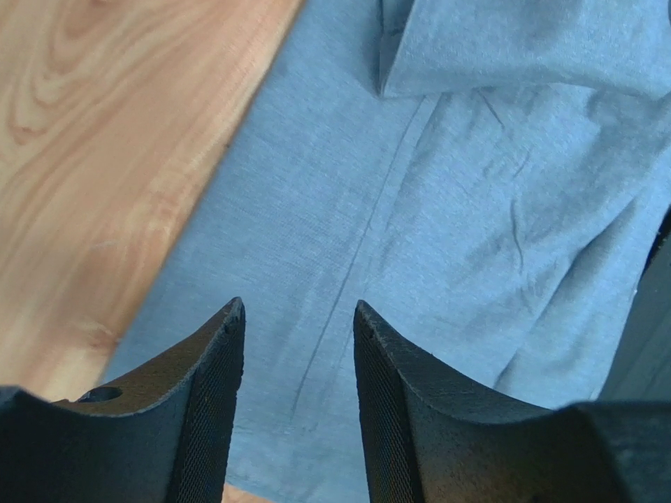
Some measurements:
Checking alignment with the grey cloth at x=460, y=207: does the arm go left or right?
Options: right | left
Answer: right
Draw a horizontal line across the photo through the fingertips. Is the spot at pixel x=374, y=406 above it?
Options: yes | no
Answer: no
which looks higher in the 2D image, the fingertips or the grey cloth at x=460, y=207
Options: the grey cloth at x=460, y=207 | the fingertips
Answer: the grey cloth at x=460, y=207
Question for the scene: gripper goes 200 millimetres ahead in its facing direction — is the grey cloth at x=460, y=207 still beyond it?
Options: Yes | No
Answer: No
